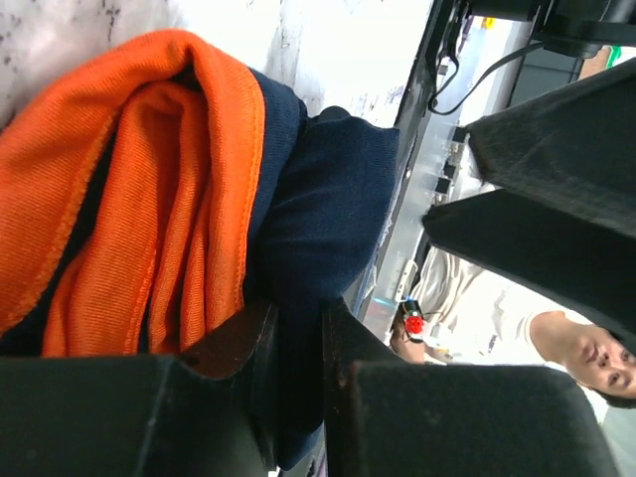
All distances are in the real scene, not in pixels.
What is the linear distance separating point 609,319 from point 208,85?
0.143 meters

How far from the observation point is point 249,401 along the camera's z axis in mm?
67

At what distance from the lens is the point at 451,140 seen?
0.802 m

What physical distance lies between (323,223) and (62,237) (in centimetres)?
6.4

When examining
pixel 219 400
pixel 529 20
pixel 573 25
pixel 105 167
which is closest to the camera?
pixel 219 400

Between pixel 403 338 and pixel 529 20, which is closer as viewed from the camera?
pixel 529 20

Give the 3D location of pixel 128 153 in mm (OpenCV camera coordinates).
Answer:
(-34, -16, 69)

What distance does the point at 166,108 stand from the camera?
0.074m

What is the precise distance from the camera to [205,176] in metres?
0.083

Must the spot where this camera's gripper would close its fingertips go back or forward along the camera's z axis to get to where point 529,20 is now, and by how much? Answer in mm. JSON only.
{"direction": "forward", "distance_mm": 188}

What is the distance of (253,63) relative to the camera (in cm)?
10.4

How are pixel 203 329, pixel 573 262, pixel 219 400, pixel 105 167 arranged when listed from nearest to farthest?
1. pixel 219 400
2. pixel 105 167
3. pixel 203 329
4. pixel 573 262

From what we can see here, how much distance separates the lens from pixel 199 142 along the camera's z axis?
0.080m

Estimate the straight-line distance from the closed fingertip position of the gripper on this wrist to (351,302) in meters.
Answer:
0.205

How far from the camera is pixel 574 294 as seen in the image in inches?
5.27

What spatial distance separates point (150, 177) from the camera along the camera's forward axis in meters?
0.075

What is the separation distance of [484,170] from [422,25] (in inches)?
9.43

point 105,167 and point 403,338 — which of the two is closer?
point 105,167

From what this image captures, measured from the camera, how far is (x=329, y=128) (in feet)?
0.343

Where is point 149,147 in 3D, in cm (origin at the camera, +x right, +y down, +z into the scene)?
(-3.2, -1.8, 7.3)

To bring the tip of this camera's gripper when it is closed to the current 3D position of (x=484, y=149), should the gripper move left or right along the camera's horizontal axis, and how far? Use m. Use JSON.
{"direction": "right", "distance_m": 0.041}

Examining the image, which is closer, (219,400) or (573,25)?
(219,400)

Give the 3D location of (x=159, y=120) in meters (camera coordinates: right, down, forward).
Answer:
(-0.031, -0.023, 0.074)

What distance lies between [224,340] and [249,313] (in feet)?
0.060

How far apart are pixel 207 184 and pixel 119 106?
23 millimetres

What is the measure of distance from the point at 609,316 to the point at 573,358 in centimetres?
101.5

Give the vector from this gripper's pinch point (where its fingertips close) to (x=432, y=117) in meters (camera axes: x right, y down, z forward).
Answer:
(0.136, -0.163, 0.298)
